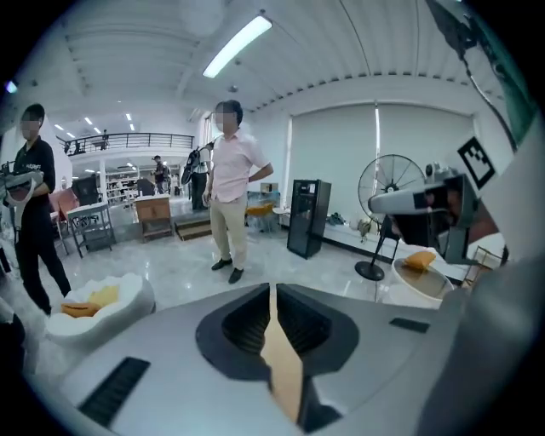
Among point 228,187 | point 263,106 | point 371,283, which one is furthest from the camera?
point 263,106

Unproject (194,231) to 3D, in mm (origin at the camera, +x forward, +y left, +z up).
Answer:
(2300, 1513, -270)

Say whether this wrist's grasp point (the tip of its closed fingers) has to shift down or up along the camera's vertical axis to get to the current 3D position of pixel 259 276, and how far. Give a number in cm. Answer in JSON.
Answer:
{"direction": "down", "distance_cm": 62.9}

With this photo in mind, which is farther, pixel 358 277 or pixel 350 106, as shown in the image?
pixel 350 106

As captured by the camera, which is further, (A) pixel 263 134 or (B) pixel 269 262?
(A) pixel 263 134

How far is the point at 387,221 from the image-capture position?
1.234m

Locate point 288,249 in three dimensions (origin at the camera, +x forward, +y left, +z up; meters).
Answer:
(2.047, -0.265, -0.529)

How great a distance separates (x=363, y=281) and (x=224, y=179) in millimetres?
1906

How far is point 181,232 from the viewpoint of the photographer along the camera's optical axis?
7.219 feet

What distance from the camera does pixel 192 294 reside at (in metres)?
1.039

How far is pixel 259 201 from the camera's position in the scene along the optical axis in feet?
8.401

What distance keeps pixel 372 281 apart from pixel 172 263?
2.601m

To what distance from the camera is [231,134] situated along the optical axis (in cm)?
92.7

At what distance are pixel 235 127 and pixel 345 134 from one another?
6.935 ft

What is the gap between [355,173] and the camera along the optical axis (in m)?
1.983

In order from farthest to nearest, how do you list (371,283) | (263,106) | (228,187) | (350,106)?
(263,106), (350,106), (371,283), (228,187)

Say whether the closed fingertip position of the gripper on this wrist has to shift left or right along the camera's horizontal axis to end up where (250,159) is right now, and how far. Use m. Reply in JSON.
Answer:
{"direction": "left", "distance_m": 0.180}

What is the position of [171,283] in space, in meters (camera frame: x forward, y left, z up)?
(1.110, 1.096, -0.720)

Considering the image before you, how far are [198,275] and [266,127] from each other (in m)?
3.462

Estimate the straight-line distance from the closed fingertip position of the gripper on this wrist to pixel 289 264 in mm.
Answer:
1675

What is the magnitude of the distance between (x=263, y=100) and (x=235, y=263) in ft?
11.409

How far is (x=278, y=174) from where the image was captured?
2.917m

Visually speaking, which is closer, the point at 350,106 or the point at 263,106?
the point at 350,106

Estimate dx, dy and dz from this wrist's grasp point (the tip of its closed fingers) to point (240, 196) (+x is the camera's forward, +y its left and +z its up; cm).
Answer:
(100.0, 28.4, 24.0)

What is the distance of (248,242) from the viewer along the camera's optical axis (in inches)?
88.33

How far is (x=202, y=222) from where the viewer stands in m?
2.573

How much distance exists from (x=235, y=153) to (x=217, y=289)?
4.215ft
